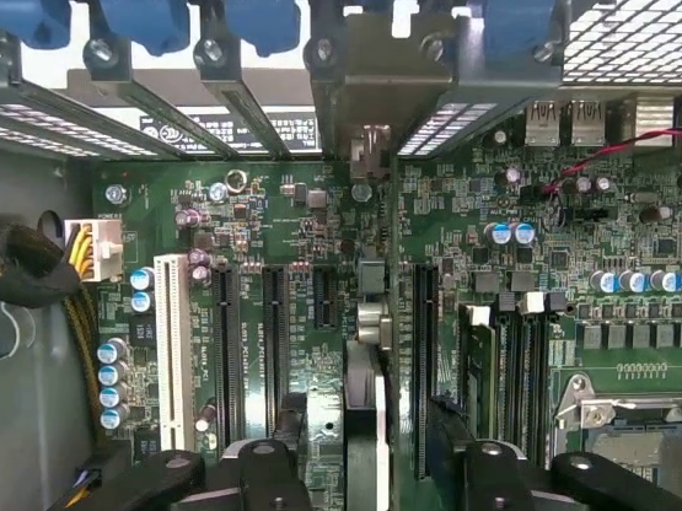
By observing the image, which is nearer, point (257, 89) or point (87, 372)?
point (257, 89)

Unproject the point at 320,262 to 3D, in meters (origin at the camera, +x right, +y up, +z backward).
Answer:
(-0.009, -0.003, -0.203)

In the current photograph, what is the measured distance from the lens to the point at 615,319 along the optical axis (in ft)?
0.673

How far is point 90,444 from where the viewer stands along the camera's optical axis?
0.671 ft

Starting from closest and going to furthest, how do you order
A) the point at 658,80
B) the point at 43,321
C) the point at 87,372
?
the point at 658,80
the point at 43,321
the point at 87,372

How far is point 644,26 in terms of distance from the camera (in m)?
0.112

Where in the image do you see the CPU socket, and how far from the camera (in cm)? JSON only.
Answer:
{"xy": [644, 430], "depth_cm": 20.5}

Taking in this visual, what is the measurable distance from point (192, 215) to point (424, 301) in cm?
10.2

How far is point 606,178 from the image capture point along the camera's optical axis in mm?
189

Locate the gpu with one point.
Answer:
[368,435]

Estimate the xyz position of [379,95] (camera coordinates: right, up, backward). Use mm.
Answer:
(8, 33, -100)

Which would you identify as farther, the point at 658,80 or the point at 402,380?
the point at 402,380

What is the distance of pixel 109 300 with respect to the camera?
201mm

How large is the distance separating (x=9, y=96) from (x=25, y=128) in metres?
0.039

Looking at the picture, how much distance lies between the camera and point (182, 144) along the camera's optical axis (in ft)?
0.567

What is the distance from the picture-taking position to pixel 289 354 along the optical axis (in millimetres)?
204

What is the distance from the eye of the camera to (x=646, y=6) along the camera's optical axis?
0.101m

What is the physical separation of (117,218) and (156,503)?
0.144m
